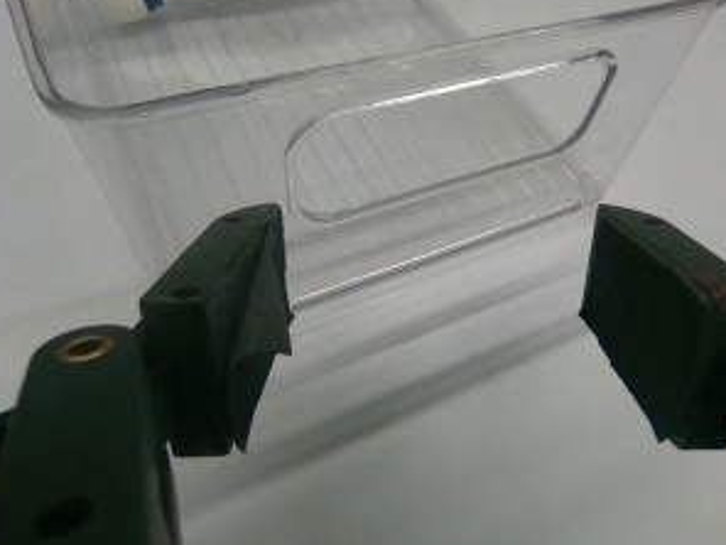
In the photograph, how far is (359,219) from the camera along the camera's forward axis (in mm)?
180

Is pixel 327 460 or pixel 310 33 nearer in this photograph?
pixel 327 460

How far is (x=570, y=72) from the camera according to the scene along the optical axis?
0.24 m

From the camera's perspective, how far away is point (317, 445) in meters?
0.14

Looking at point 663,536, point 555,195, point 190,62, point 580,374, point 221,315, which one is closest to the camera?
point 221,315

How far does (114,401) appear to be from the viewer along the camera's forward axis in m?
0.06

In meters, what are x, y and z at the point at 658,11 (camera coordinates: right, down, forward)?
(0.072, -0.063, 0.123)

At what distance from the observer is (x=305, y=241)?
0.571 ft

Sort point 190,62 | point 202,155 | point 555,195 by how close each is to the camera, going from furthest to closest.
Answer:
point 190,62 → point 555,195 → point 202,155

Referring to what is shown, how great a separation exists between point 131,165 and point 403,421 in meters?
0.09

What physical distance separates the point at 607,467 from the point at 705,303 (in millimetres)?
81

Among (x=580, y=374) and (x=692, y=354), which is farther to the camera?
(x=580, y=374)

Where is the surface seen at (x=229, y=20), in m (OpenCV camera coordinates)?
(-0.058, -0.110, 0.241)

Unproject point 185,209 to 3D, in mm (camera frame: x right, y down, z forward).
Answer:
(-34, -12, 107)

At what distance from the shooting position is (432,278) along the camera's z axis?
0.17m

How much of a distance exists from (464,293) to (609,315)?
0.07 metres

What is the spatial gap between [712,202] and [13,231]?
24.5 centimetres

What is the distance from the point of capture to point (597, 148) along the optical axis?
6.34 inches

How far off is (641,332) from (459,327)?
72mm

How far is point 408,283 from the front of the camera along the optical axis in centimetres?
16.9

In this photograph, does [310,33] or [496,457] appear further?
[310,33]

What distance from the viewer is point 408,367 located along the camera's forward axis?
0.15 metres

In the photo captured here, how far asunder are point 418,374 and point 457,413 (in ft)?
0.05
